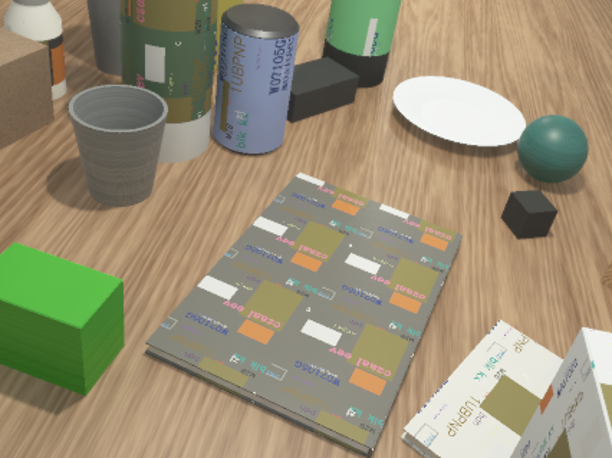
Find the distance between the cup seen at [118, 152] and the camera.
approx. 49.1 cm
If you measured straight from the cup seen at [118, 152] to the book seen at [315, 310] with a ruler, what would you get?
approx. 18.3 cm
Which of point [227, 389] or point [168, 59] is the shorter distance from the camera?
point [227, 389]
Tell me the distance from the viewpoint to the book seen at [315, 310].
approx. 46.1 cm
Camera-to-point [122, 10] range?
approx. 51.6 cm
